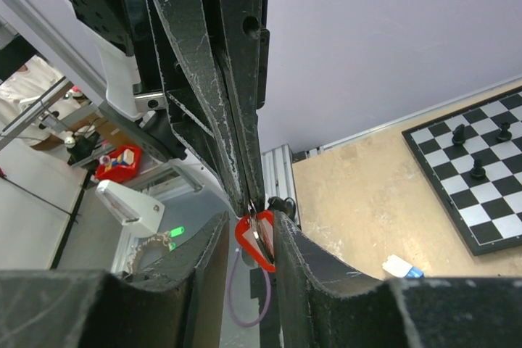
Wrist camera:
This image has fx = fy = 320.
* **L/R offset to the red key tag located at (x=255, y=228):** 0.4 cm to the right
